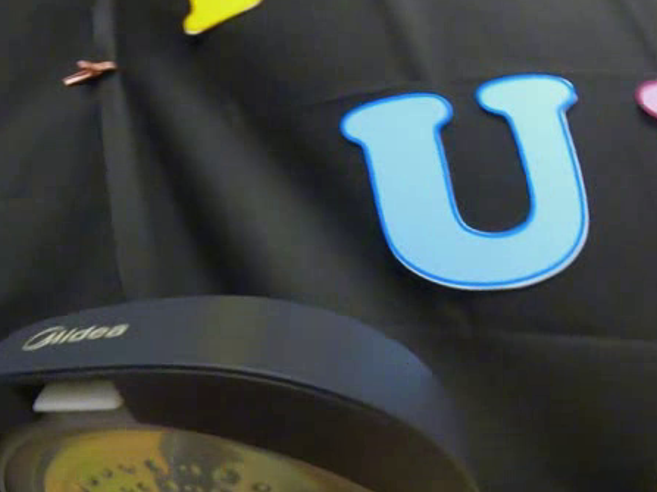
Query: Report the depth value at pixel (240, 100).
1: 384 mm 2: 735 mm 3: 201 mm
Result: 2
Query: what is distance of pixel (566, 438) to the camera
1: 594 mm 2: 2338 mm 3: 1179 mm 4: 4637 mm
Result: 1
Query: distance camera pixel (450, 113)
1: 146 mm 2: 638 mm 3: 306 mm
Result: 2
Query: Depth estimate for pixel (274, 182), please.
1: 484 mm 2: 713 mm
Result: 2
